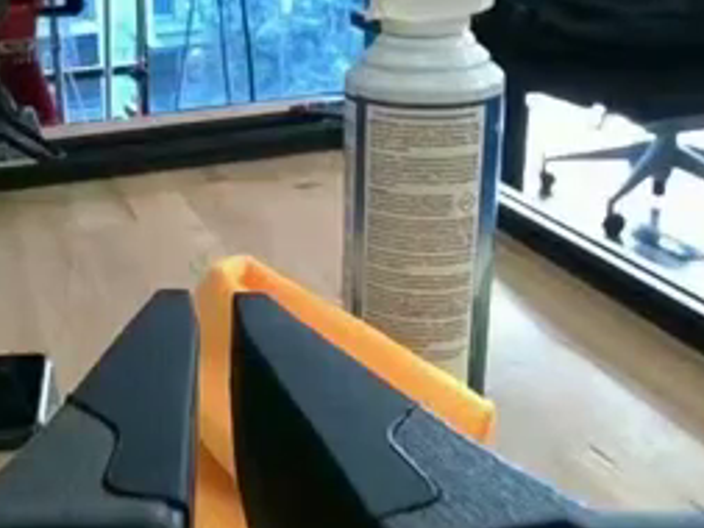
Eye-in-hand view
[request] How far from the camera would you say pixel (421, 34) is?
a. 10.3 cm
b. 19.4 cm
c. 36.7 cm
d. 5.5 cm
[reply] c. 36.7 cm
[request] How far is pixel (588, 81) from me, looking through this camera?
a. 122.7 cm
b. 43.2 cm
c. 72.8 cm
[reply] a. 122.7 cm
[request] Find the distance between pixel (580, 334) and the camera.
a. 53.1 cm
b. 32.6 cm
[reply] a. 53.1 cm
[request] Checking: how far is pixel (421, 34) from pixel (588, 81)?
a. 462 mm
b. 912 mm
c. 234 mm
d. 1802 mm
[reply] b. 912 mm
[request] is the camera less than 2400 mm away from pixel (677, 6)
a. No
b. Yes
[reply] b. Yes
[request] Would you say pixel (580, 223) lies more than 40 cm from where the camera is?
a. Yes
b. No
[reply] a. Yes
